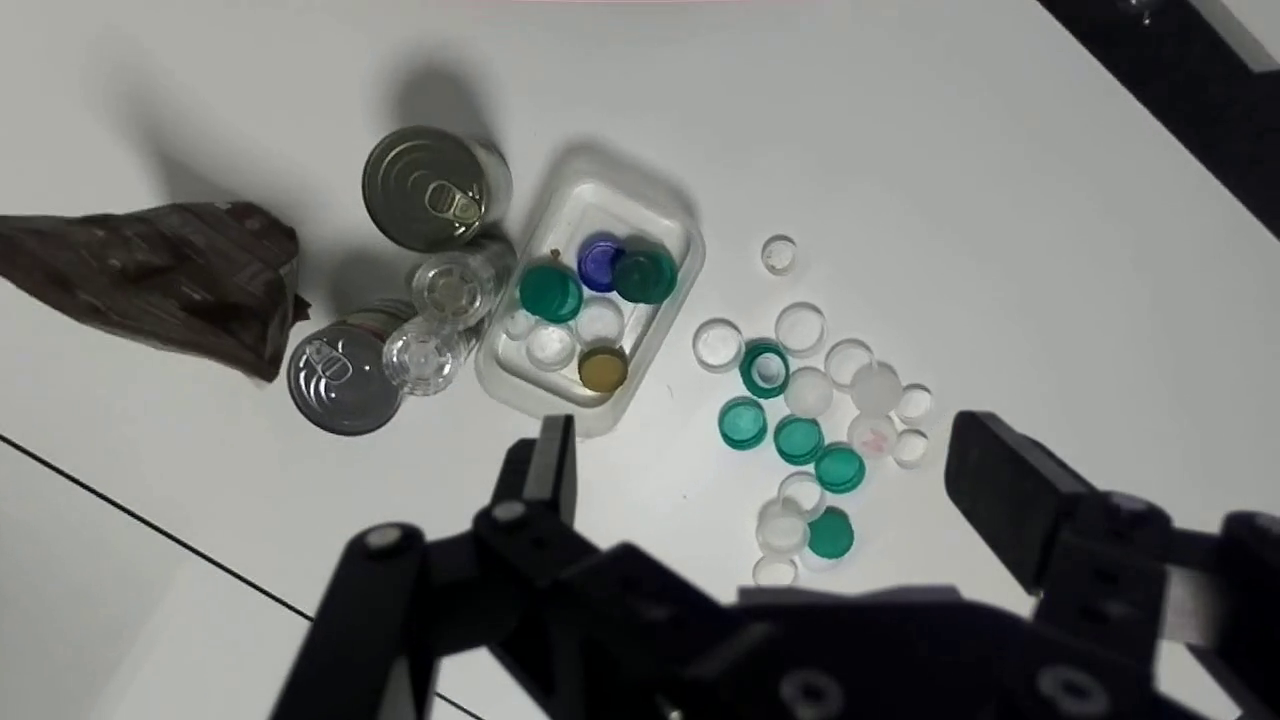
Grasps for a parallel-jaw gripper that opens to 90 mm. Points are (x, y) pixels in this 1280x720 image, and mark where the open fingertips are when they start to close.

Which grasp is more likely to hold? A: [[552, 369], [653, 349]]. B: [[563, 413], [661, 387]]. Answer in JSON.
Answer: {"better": "A", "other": "misses"}

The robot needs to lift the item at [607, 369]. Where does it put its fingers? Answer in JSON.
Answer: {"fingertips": [[564, 363], [640, 367]]}

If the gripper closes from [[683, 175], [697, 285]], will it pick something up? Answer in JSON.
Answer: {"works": false, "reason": "misses"}

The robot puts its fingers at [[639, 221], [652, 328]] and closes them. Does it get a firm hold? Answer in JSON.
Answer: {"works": true}

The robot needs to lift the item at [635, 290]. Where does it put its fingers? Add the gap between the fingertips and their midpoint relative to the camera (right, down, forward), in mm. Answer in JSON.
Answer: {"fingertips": [[616, 307], [632, 235]], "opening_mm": 56, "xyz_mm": [-4, -66, 522]}

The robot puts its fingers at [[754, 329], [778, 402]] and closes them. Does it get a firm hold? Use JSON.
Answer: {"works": true}

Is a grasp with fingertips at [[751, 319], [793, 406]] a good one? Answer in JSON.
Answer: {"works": true}

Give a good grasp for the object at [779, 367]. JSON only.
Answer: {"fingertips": [[732, 390], [795, 343]]}

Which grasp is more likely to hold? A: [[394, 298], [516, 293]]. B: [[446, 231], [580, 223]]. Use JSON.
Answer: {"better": "A", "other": "finger_hits_object"}

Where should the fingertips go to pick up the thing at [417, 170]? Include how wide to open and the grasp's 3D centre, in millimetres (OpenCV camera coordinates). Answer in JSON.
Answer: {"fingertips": [[391, 272], [523, 254]], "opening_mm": 85, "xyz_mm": [-109, -60, 434]}

